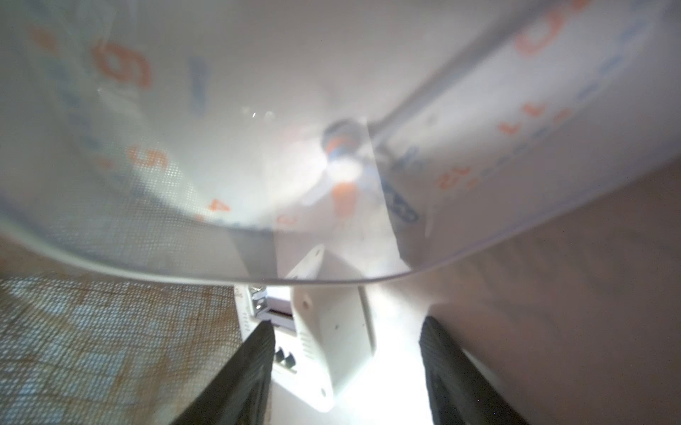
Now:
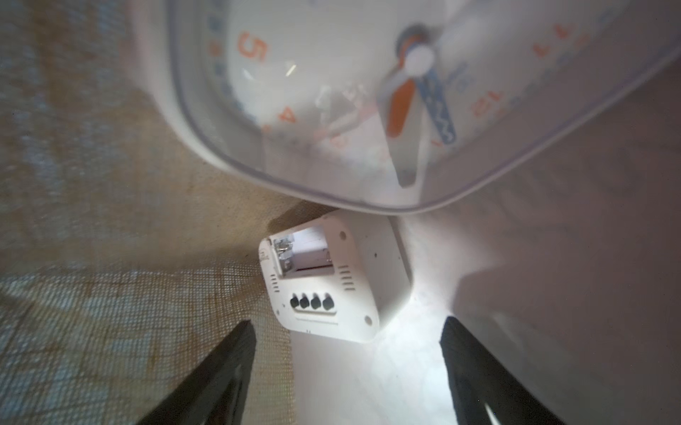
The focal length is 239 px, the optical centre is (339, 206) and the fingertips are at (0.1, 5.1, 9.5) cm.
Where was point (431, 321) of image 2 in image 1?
[394, 382]
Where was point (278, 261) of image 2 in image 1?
[250, 301]
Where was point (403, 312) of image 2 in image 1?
[363, 378]
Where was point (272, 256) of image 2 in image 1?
[246, 296]
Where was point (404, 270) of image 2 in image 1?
[368, 338]
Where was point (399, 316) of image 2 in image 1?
[358, 383]
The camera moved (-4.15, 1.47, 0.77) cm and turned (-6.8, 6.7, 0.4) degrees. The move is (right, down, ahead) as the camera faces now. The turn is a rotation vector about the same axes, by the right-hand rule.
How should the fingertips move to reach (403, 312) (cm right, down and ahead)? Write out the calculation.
In image 1: (363, 378)
Lens distortion: small
Corrected for the turn = (363, 378) rotated by (6.8, -6.7, -0.4) degrees = (335, 337)
Disparity in x = 335 − 403 = -68 px
Pixels from centre = 335 − 339 = -4 px
Depth = (focal length × move right − pixels from centre × move ahead) / disparity = (239 × (-4.15) − (-4) × 0.77) / (-68) = (-991.85 − (-3.08)) / (-68) = -988.77 / (-68) = 14.5 cm
Right of the camera ≈ 3.9 cm
Down from the camera ≈ 6.0 cm
Offset = (right, down, depth) − fingertips = (3.9, 6.0, 14.5) − (0.1, 5.1, 9.5) = (3.8, 0.9, 5.0) cm
Between the fingers? no
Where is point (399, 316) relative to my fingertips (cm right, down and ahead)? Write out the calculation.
In image 1: (358, 383)
Lens distortion: small
Corrected for the turn = (358, 383) rotated by (6.8, -6.7, -0.4) degrees = (331, 342)
Disparity in x = 331 − 399 = -68 px
Pixels from centre = 331 − 339 = -8 px
Depth = (focal length × move right − pixels from centre × move ahead) / disparity = (239 × (-4.15) − (-8) × 0.77) / (-68) = (-991.85 − (-6.16)) / (-68) = -985.69 / (-68) = 14.5 cm
Right of the camera ≈ 3.6 cm
Down from the camera ≈ 6.2 cm
Offset = (right, down, depth) − fingertips = (3.6, 6.2, 14.5) − (0.1, 5.1, 9.5) = (3.5, 1.1, 5.0) cm
Between the fingers? no
